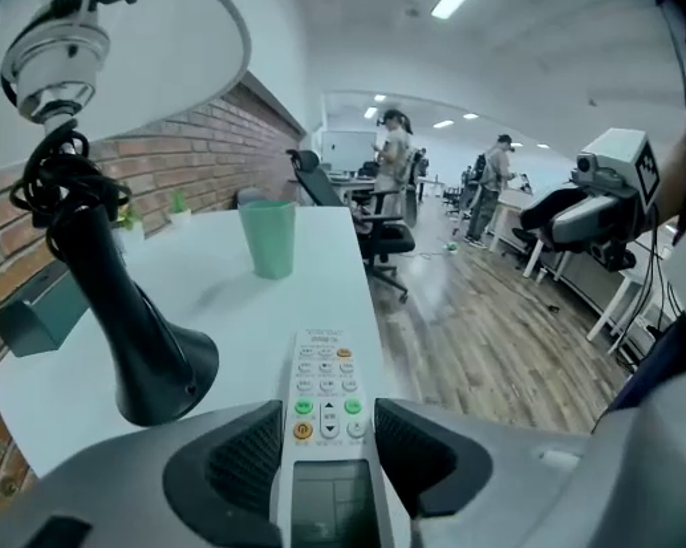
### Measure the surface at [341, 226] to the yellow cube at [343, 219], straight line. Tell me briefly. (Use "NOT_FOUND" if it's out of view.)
NOT_FOUND

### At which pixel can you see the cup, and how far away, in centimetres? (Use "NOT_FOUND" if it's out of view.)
[267, 238], 23.0 centimeters

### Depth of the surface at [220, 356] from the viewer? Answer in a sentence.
The distance between the camera and the surface at [220, 356] comes out to 14.4 centimeters.

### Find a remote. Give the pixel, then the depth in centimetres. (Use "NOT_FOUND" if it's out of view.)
[329, 415], 9.4 centimeters

